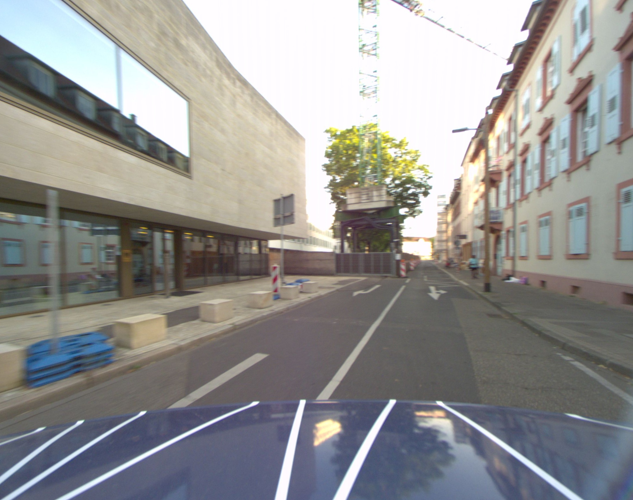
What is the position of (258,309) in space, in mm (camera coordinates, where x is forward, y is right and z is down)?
(7887, -1777, 1800)

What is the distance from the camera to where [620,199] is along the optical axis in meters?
7.49

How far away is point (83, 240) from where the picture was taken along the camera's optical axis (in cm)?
2192

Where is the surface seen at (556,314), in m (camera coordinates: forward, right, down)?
(7.36, 6.39, 1.74)

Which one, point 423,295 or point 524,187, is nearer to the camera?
point 423,295

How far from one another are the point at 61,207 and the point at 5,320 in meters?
3.25

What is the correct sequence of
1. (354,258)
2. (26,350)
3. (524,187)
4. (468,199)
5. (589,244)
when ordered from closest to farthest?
(26,350)
(589,244)
(524,187)
(354,258)
(468,199)

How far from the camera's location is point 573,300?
9404mm

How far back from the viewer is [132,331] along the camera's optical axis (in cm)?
435

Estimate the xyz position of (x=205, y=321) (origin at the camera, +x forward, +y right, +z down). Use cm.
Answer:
(609, -265, 169)

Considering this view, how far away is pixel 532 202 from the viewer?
13.5 metres

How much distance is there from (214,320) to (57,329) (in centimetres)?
366

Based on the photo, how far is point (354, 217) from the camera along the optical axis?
28.6m

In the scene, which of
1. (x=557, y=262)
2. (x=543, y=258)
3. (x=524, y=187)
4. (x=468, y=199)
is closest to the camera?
(x=557, y=262)

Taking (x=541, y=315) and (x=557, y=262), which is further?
(x=557, y=262)

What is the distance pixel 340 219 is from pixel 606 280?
21.2 m

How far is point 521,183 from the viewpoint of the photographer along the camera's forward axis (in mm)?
15054

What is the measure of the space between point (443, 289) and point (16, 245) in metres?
27.0

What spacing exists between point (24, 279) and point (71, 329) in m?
18.4

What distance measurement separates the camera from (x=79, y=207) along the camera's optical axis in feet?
21.8

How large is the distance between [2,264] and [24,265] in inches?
42.6

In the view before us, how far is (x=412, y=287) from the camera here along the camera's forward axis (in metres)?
14.7

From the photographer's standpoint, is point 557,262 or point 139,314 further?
point 557,262
